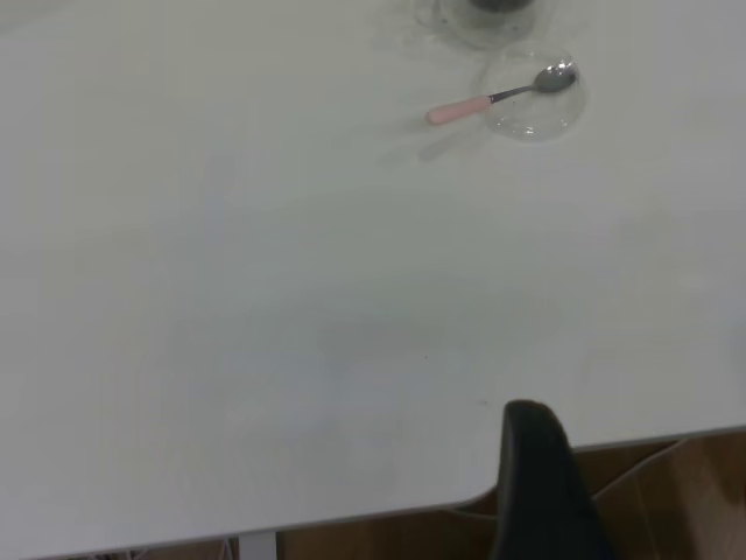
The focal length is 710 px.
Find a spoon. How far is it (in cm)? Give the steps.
Location: (555, 78)
Endpoints: (430, 124), (576, 71)
Size in pixels = √((576 - 430)² + (124 - 71)²) = 155 px
Actual size ≈ 12.8 cm
Distance from the camera = focal length · actual size / size in pixels = 710 · 12.8 / 155 = 58.6 cm
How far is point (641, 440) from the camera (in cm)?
46.5
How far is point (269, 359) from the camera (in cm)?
49.1
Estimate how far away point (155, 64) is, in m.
0.604
